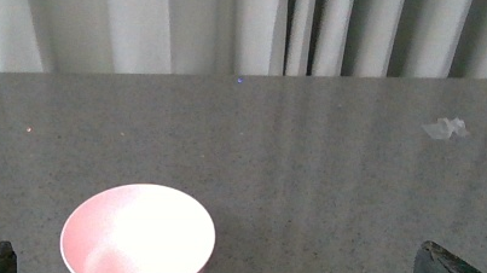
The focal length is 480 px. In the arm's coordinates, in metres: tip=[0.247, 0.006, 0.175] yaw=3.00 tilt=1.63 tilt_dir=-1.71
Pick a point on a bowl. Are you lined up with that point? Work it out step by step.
Bowl: at (137, 250)
Where the gripper would land if lowered vertically: below the image
Error right in the image ~ -0.049 m
Error up in the image ~ 0.258 m
Image right, in the arm's axes = (cos(yaw), sin(yaw)) = (cos(3.00), sin(3.00)) = (-0.990, 0.141)
Image up, in the arm's axes = (-sin(yaw), cos(yaw)) = (-0.141, -0.990)
Move = error right * image right + error up * image up = -0.049 * (-0.990, 0.141) + 0.258 * (-0.141, -0.990) = (0.012, -0.262) m
Target = tip + move = (0.247, 0.006) + (0.012, -0.262) = (0.259, -0.256) m
Distance to move = sqrt(0.012**2 + (-0.262)**2) = 0.262 m
Lined up (within 0.02 m)? 0.262 >= 0.02, so no
